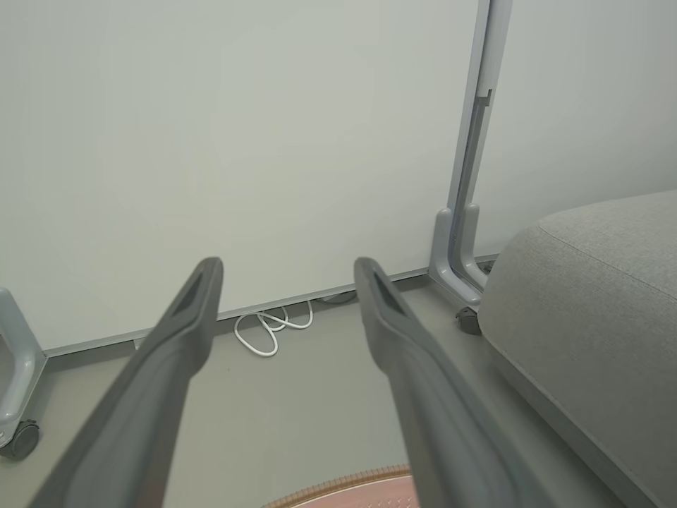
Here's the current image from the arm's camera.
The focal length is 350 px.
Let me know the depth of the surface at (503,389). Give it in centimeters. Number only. 70.2
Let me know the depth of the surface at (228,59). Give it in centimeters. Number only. 53.5
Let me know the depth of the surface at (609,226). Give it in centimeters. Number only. 51.9
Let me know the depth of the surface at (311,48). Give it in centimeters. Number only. 57.5
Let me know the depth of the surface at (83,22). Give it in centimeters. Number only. 43.8
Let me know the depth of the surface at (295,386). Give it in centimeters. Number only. 69.6
